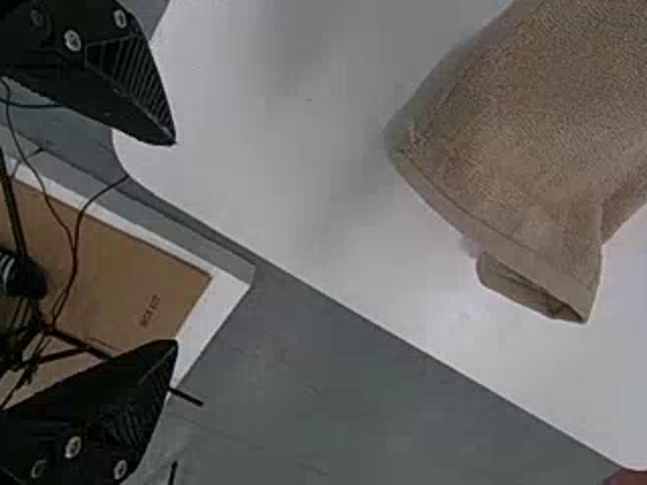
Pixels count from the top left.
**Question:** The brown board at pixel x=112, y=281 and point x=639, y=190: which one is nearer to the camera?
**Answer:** point x=639, y=190

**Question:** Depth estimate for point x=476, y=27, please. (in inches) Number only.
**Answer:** 9.3

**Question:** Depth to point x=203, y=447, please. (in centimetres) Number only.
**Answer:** 170.1

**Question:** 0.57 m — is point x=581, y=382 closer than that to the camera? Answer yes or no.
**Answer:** Yes

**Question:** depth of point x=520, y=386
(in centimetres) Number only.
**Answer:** 38.1

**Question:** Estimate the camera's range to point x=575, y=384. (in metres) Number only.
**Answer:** 0.381

